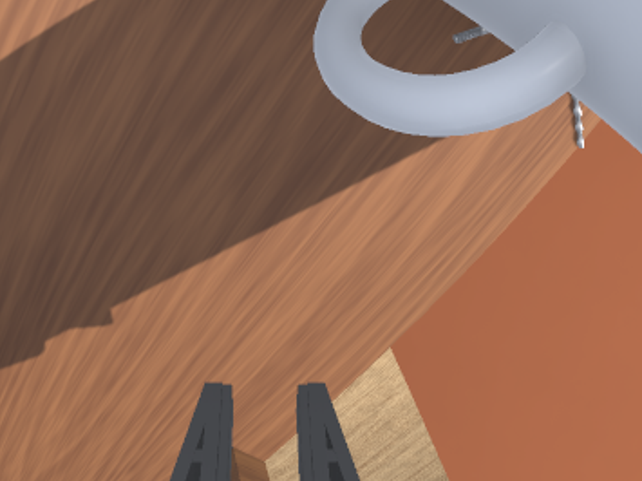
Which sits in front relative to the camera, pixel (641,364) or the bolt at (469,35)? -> the bolt at (469,35)
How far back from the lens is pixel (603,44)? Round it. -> about 7 cm
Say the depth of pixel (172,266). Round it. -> about 19 cm
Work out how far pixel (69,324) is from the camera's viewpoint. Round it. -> about 20 cm
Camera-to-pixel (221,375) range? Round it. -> about 24 cm
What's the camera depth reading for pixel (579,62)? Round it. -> about 8 cm
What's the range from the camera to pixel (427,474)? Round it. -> about 238 cm
